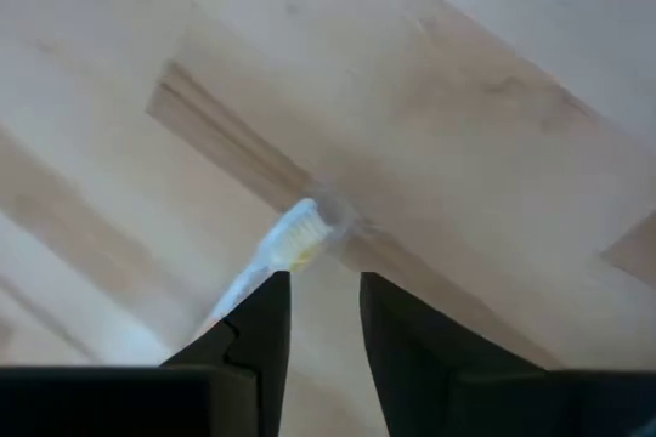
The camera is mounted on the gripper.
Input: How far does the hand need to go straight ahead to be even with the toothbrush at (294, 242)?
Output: 0.04 meters
